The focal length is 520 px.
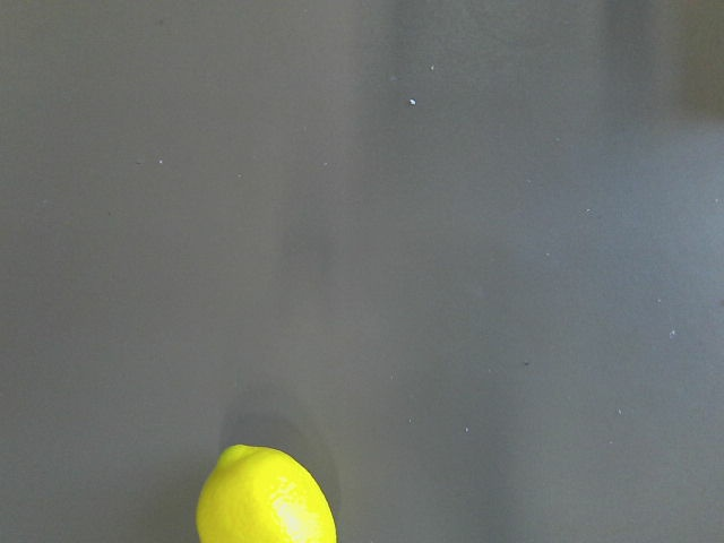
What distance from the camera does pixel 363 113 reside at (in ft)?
1.053

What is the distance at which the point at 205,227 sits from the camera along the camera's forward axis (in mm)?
335

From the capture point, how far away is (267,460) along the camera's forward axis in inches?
11.13

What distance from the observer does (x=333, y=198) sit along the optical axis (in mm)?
322

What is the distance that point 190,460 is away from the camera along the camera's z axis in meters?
0.330

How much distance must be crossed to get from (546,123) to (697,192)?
9.0cm

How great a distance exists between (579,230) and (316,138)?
166 mm

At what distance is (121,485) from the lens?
33.7cm

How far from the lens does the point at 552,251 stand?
0.298 m

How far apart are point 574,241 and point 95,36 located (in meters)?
0.338

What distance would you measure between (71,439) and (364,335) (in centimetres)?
20.8

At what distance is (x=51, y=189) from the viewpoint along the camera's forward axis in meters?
0.355

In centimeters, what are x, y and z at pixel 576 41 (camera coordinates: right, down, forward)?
(12.3, -13.2, 30.2)

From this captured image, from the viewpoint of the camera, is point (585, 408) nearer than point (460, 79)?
Yes

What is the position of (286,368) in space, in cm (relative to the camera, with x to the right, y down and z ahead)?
(-4.7, 6.1, 32.2)

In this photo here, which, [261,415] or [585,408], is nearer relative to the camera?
[585,408]

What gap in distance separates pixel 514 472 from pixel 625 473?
5.9cm

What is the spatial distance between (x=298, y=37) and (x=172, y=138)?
0.341 ft

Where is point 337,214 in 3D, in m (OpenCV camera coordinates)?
(-0.016, -0.034, 0.321)

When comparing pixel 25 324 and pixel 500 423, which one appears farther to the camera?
pixel 25 324

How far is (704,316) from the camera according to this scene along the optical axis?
28.4 cm
